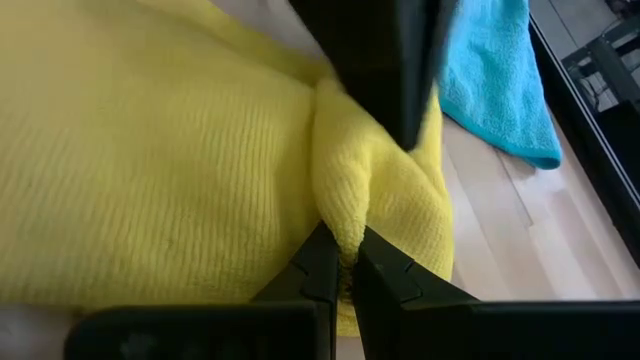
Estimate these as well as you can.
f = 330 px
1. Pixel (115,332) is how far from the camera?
Its depth is about 3.4cm.
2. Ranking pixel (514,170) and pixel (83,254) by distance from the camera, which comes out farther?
Pixel (514,170) is the more distant one.
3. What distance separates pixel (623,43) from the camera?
Close to 223.2cm.
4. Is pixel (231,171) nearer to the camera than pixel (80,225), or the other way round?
Going with pixel (80,225).
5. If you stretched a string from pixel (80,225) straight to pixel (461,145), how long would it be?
About 18.0cm, straight-line.
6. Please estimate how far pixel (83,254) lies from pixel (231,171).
Looks like 4.4cm.
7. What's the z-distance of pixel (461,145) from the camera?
18.6cm, roughly.
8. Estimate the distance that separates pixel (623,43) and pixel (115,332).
Just about 320.8cm.
